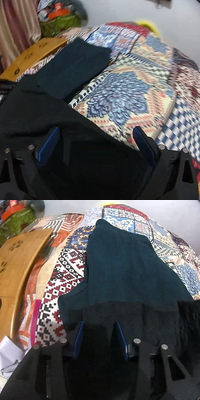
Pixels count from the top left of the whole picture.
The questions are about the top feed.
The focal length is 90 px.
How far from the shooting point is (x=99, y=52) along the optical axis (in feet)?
1.05

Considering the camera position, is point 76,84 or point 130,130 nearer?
point 130,130

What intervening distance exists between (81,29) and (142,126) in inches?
35.39

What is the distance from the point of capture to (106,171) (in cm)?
11.0

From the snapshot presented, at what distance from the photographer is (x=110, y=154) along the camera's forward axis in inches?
5.01

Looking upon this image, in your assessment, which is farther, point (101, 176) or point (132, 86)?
point (132, 86)

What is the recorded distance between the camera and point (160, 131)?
6.28 inches

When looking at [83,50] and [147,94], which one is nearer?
[147,94]

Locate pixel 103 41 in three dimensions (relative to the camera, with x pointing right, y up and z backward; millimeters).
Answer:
(20, 271, -382)

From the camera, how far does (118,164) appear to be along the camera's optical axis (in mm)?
119

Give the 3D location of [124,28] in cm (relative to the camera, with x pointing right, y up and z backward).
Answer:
(12.9, 36.8, -37.5)

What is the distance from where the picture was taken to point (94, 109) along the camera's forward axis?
0.530 ft

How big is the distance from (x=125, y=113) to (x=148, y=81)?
9.7cm

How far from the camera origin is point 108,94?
7.04 inches

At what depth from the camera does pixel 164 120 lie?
0.16 metres

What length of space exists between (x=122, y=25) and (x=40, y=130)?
22.29 inches

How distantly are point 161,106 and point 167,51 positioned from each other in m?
0.34
